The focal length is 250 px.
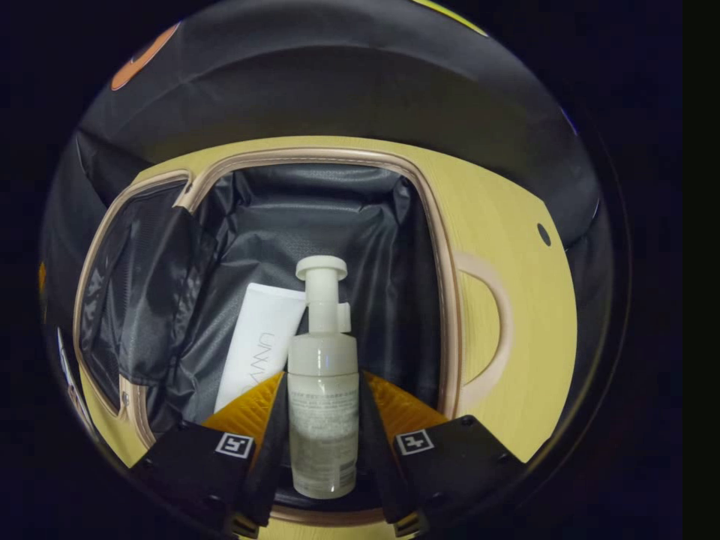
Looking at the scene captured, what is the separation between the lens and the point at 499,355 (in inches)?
10.71

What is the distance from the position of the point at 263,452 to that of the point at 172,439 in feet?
0.114

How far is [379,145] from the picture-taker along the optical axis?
45.7 cm

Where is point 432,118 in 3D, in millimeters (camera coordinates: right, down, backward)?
(178, -383, -437)

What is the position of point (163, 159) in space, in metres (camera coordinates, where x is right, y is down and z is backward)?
(-0.396, -0.290, -0.349)

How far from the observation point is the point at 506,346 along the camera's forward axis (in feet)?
0.916

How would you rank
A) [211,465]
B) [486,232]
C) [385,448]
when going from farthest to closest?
[486,232]
[385,448]
[211,465]

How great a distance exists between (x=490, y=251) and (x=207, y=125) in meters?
0.587

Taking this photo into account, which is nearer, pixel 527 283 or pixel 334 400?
pixel 334 400

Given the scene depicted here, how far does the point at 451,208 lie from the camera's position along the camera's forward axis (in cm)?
38.7

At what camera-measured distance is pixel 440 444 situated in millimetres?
62

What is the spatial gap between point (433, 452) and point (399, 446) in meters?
0.013

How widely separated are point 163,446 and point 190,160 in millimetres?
554

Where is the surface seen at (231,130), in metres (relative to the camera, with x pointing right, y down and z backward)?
(-0.250, -0.351, -0.392)

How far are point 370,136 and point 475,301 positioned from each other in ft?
1.433

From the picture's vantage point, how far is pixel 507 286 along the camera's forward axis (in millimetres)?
326

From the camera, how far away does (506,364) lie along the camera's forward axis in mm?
265

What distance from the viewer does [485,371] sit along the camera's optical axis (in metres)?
0.258

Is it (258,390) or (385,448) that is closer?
(385,448)

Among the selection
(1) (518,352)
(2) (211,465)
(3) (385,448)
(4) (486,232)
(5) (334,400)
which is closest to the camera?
(2) (211,465)

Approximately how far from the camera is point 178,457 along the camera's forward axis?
1.46 inches

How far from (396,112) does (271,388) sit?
573 mm

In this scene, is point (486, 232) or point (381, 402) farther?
point (486, 232)
